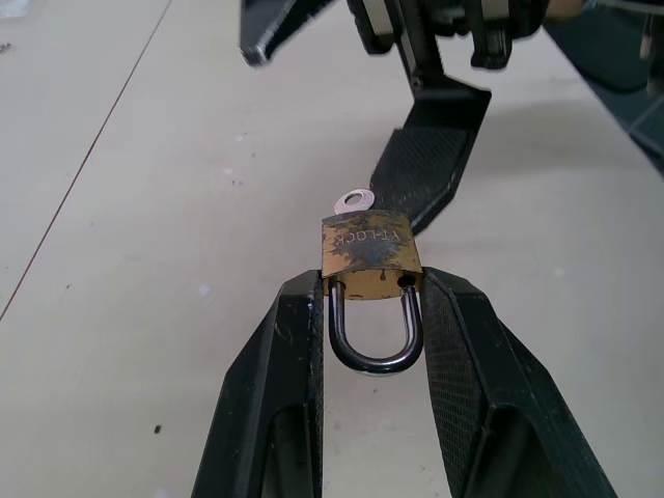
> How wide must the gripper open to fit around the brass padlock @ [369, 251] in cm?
2.2 cm.
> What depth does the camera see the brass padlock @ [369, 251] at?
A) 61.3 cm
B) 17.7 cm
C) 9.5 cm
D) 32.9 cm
C
